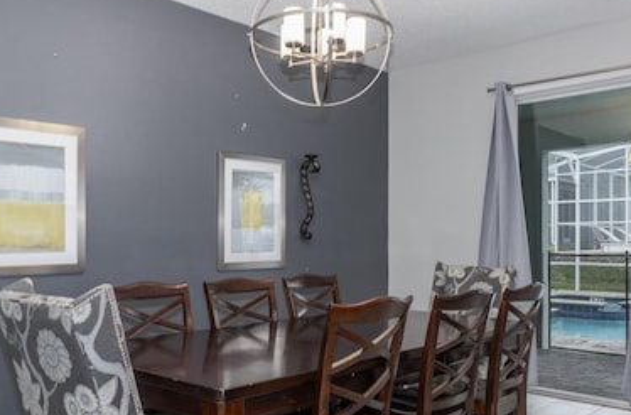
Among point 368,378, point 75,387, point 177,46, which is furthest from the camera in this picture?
point 177,46

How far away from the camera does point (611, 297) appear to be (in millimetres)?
4751

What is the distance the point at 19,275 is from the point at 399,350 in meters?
2.11

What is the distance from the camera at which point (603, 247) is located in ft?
15.3

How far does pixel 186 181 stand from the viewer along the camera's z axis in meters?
4.02

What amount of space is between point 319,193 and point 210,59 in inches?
55.0

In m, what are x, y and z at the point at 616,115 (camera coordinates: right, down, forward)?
(2.18, -0.66, 4.60)

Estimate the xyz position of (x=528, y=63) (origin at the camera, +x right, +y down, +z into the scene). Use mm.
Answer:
(1651, -1113, 4911)

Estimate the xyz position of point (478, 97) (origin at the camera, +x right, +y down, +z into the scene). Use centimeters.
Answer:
(134, -91, 520)

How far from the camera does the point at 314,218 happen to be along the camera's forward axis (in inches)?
194

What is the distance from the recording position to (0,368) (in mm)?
3131

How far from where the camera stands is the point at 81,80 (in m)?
3.51

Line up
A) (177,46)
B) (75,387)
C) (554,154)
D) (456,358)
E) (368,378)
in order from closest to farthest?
(75,387), (368,378), (456,358), (177,46), (554,154)

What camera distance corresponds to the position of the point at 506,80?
5.02 metres

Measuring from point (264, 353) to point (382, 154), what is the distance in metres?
3.59

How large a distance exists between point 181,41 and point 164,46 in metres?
0.14

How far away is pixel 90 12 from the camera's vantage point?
11.7ft

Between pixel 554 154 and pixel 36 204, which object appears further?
pixel 554 154

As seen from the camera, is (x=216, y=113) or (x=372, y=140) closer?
(x=216, y=113)

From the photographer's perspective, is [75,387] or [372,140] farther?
[372,140]

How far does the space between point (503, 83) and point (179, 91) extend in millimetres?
2534

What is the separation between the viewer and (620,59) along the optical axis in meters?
4.45

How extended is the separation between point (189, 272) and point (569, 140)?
9.96 ft
